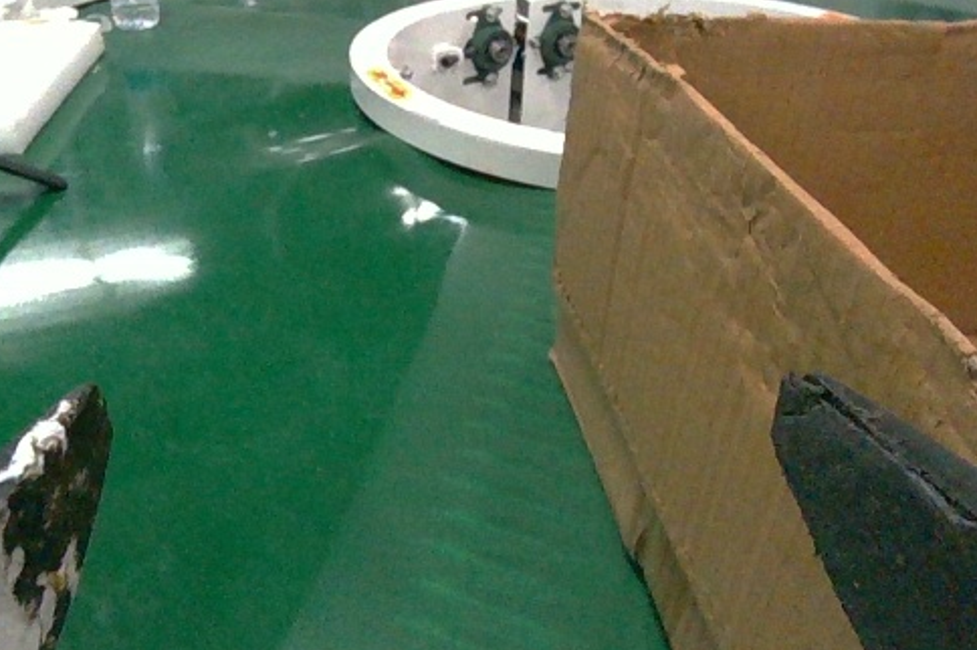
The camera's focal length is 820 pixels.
- How far forward along the approach axis does the box @ 685,249 sit relative to the gripper's fingertips?
- around 15.6 centimetres
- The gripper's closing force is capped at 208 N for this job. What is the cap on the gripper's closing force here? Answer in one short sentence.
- The closing force is capped at 208 N.
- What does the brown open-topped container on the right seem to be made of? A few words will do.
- Corrugated cardboard
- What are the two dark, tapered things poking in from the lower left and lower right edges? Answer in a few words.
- The gripper's fingers
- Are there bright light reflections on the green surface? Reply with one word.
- Yes
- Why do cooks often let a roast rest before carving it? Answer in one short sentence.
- Resting helps the meat keep more of its juices when it is cut.
- The box @ 685,249 on the left side of the tool? (Y/N)
- N
